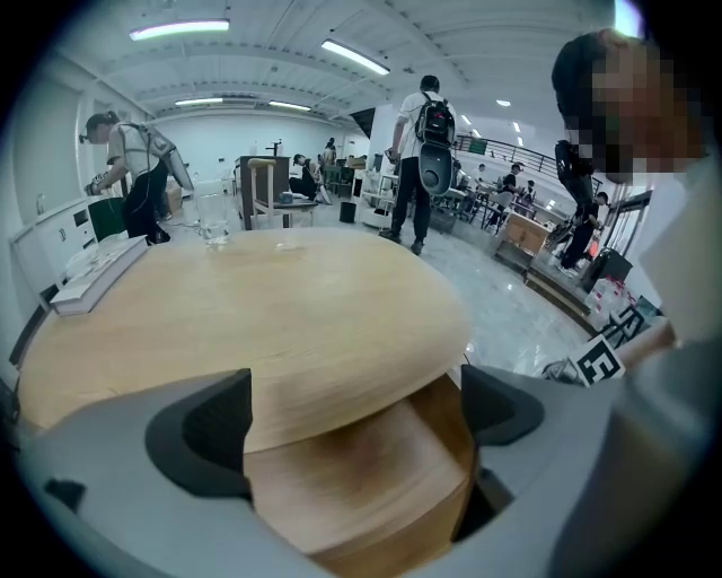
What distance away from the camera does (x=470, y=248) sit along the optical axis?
2411 mm

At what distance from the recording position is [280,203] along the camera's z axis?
3.117 ft

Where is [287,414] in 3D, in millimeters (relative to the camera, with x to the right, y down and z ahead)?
(-63, 111, 120)

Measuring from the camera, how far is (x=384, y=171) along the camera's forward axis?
3.544 metres

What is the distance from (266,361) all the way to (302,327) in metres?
0.059

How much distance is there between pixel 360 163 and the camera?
14.031 ft

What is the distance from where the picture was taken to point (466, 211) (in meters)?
2.879

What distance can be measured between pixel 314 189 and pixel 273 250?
3.535 metres

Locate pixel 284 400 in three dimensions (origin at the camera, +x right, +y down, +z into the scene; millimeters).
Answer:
(-67, 102, 129)

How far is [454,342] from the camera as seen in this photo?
21.8cm

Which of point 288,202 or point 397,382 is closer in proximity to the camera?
point 397,382

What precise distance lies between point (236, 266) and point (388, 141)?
4492 millimetres

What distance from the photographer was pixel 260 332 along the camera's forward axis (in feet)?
0.597

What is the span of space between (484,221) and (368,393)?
3.615m

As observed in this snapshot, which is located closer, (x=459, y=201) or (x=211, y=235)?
(x=211, y=235)

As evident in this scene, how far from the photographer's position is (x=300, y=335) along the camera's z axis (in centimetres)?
19.0

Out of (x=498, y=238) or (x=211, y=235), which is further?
(x=498, y=238)
